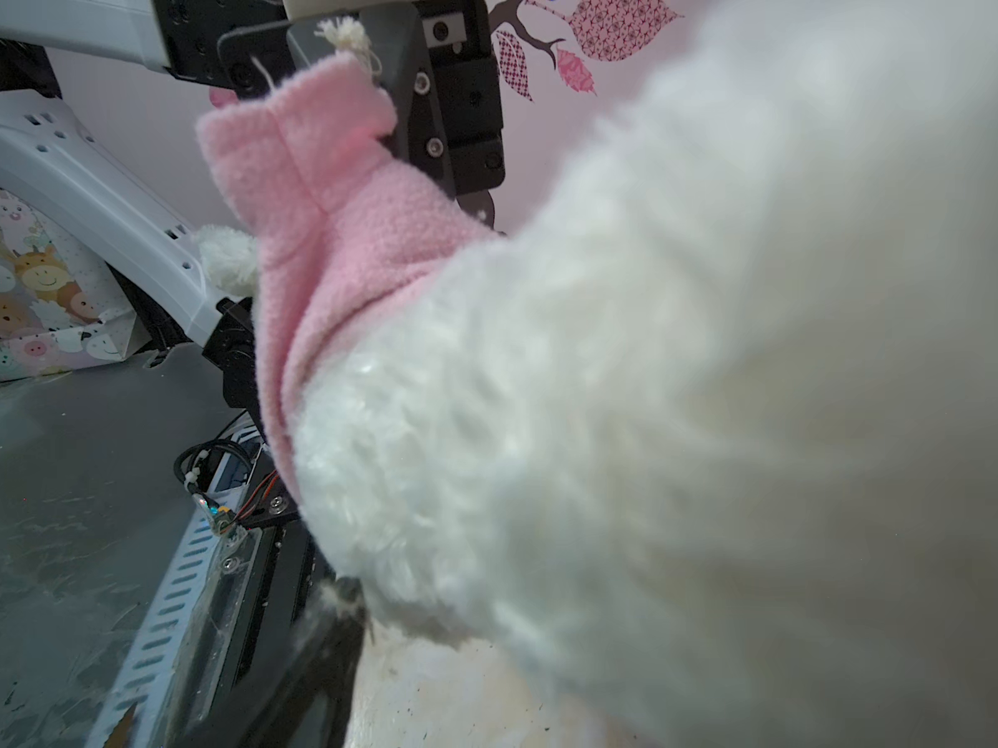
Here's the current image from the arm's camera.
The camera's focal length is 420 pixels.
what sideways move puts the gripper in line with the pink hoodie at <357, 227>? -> Probably 3.2 centimeters left.
